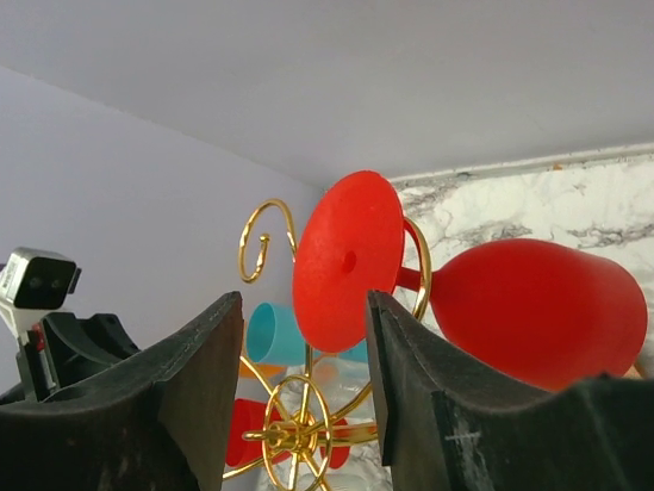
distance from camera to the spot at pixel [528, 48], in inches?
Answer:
14.7 in or so.
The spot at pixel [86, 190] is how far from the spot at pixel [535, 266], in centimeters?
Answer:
Around 68.9 cm, point to point.
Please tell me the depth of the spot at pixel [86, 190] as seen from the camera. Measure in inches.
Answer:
I'd estimate 28.4 in.
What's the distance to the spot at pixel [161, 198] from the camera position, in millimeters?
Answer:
Close to 784 mm.
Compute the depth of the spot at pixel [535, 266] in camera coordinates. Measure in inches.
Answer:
The spot at pixel [535, 266] sits about 9.6 in away.
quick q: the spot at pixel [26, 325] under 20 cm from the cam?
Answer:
nope
